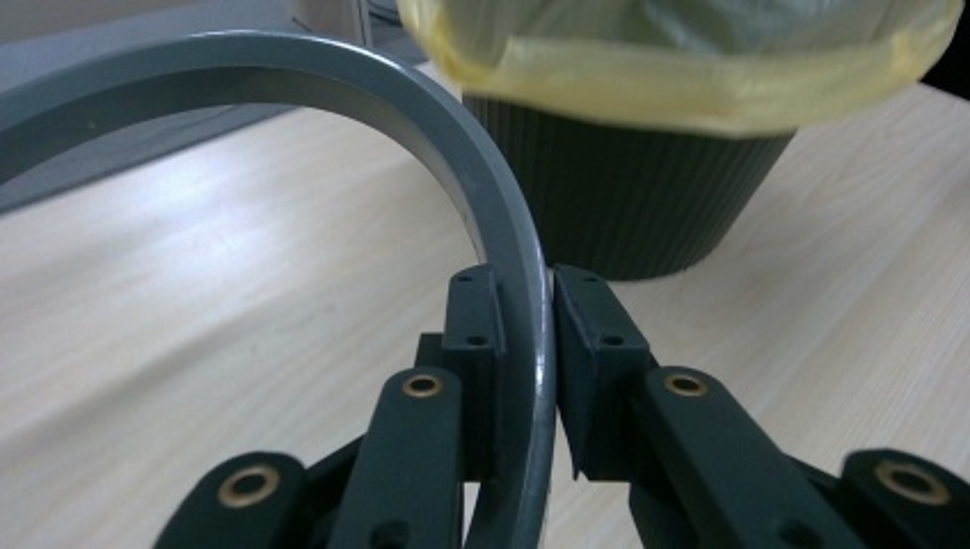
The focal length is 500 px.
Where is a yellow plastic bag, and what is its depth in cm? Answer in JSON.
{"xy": [740, 67], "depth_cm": 18.8}
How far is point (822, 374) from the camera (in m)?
0.283
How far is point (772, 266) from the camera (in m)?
0.336
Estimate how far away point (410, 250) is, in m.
0.330
